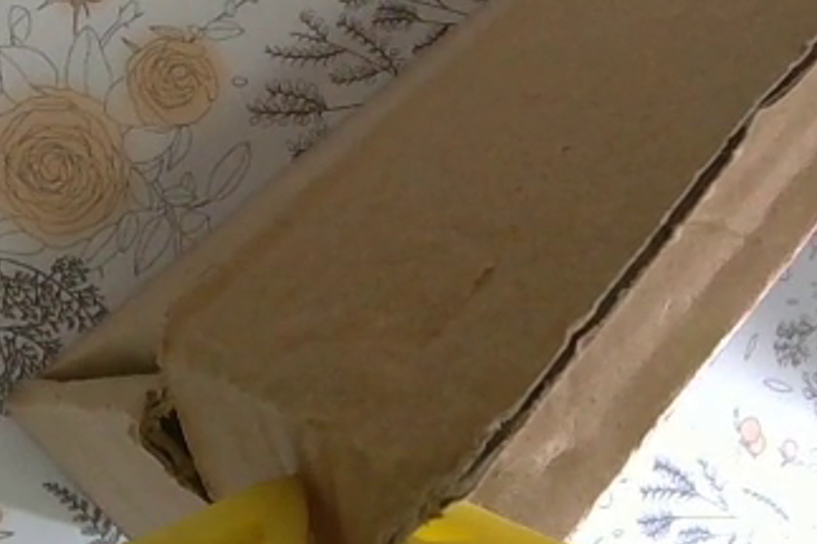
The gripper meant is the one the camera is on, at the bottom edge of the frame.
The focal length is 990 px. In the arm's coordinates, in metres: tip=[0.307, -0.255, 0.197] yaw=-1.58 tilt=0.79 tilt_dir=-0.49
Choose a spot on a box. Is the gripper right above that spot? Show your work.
Box: pixel (476, 292)
Spot straight below the gripper: (50, 449)
Offset right in the picture ≈ 0.010 m
Offset up in the picture ≈ 0.022 m
Picture right, in the arm's axes = (cos(yaw), sin(yaw)) = (cos(-1.58), sin(-1.58)) = (-0.009, -1.000)
Picture up, in the arm's axes = (-sin(yaw), cos(yaw)) = (1.000, -0.009)
Move = offset right × picture right + offset up × picture up = 0.010 × (-0.009, -1.000) + 0.022 × (1.000, -0.009) = (0.022, -0.010) m
New position = tip + move = (0.307, -0.255) + (0.022, -0.010) = (0.329, -0.265) m
Length of the move = √(0.022² + (-0.010)²) = 0.024 m
Lined up (within 0.02 m)? 0.024 ≥ 0.02, so no
